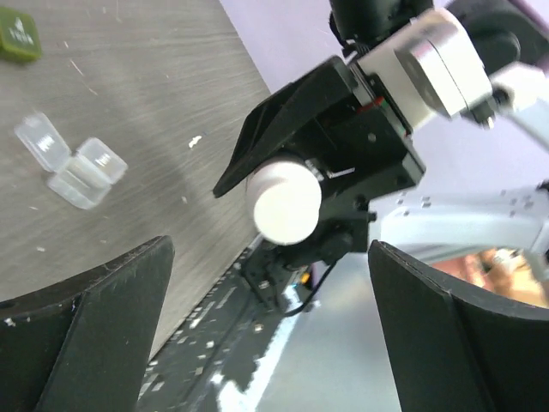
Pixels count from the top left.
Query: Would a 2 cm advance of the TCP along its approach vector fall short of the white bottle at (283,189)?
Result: Yes.
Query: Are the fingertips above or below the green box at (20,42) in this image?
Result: Below.
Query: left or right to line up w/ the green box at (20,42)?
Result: Left.
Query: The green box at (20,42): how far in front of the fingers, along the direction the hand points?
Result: About 0.193 m.
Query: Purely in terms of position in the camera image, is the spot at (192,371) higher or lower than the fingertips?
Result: Lower.
